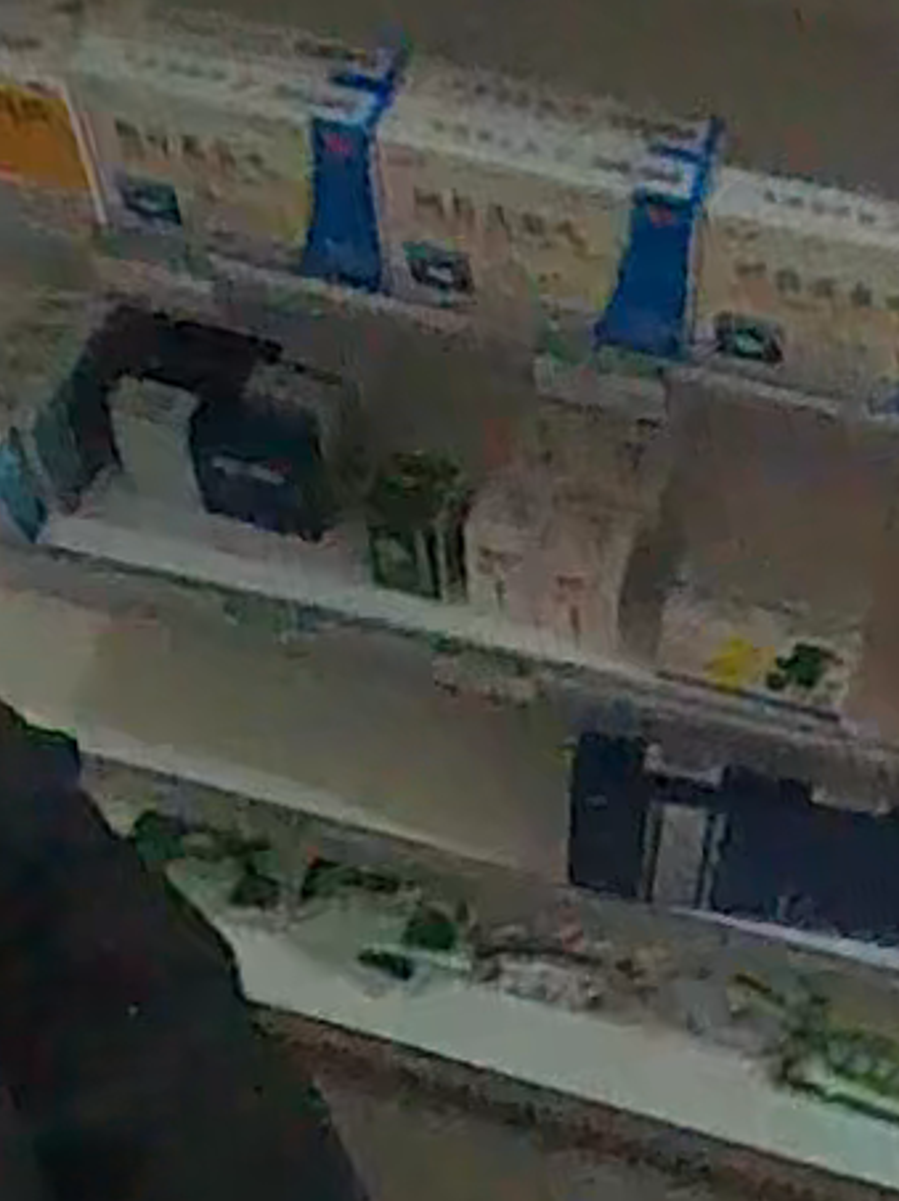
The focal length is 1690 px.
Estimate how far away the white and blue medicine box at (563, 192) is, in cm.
69.0
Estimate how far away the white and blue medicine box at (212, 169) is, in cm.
71.1
